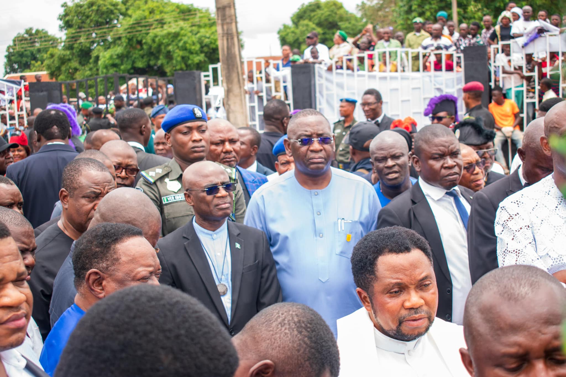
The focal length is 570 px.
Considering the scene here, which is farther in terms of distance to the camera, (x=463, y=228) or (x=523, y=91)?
(x=523, y=91)

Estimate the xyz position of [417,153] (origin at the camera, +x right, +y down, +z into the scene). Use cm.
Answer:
(104, -27, 440)

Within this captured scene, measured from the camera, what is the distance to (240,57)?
1019 centimetres

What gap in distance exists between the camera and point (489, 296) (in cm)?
203

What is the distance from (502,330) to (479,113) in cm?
724

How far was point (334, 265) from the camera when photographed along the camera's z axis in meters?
3.83

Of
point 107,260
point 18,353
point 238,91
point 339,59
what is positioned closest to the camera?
point 18,353

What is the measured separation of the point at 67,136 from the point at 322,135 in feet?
10.3

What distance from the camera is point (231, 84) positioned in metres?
10.2

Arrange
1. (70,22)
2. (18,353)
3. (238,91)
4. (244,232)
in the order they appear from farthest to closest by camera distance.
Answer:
(70,22), (238,91), (244,232), (18,353)

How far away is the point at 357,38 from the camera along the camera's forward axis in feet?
45.7

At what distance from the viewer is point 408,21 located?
21688mm

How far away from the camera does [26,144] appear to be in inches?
289

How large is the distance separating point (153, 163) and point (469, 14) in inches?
723

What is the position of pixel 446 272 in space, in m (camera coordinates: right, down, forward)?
(1.08, 0.56, 3.79)

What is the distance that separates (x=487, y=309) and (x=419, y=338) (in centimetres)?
90

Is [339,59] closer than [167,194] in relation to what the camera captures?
No

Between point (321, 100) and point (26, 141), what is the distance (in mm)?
6543

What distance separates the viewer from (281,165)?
221 inches

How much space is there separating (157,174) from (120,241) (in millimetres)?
1865

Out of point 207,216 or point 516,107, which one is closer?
point 207,216

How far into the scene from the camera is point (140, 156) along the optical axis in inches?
229

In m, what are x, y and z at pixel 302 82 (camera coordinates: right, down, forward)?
(0.41, -2.23, 11.96)
